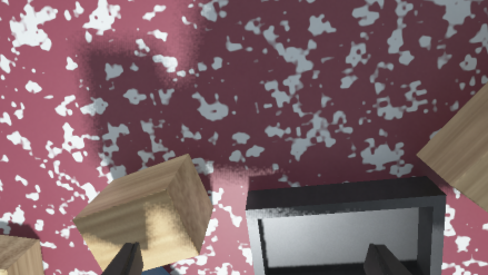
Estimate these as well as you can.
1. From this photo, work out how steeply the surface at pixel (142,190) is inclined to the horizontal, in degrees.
90
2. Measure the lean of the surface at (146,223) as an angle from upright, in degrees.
90
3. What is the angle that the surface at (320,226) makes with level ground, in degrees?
0
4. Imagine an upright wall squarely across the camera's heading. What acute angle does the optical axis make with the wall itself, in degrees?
18
